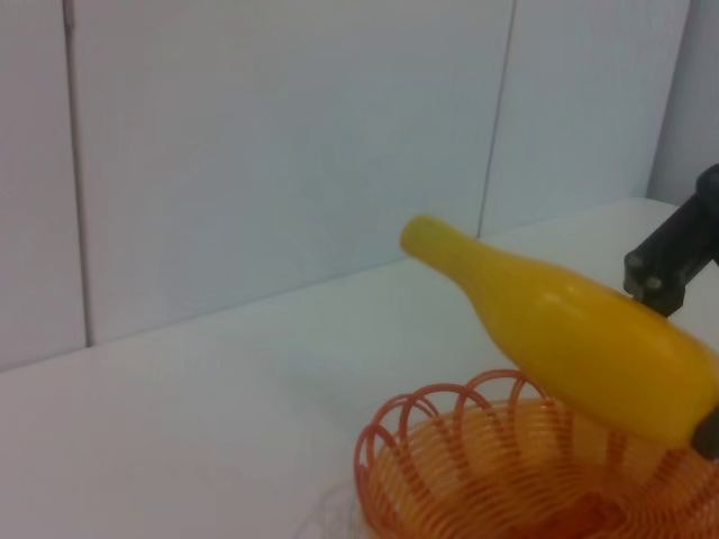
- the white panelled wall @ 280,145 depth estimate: 46 centimetres
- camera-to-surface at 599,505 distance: 30 centimetres
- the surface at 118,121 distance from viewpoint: 38 centimetres
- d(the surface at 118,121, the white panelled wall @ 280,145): 11 centimetres
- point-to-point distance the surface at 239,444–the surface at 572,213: 56 centimetres
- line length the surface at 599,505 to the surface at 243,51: 31 centimetres
